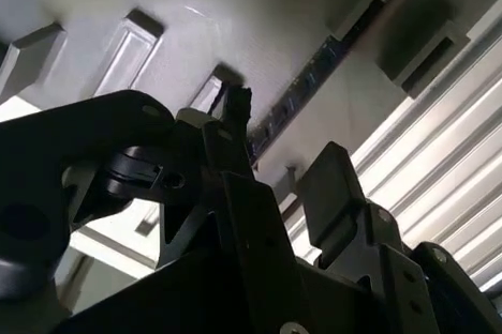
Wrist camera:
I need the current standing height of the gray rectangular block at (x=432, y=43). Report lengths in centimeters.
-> 2.2cm
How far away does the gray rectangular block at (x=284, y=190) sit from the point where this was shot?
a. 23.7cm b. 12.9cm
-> a.
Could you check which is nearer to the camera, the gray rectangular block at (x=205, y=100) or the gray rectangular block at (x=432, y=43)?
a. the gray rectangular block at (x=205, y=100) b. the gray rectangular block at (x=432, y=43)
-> b.
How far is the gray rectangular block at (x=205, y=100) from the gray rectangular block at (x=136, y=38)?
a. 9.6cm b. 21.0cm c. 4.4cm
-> c.
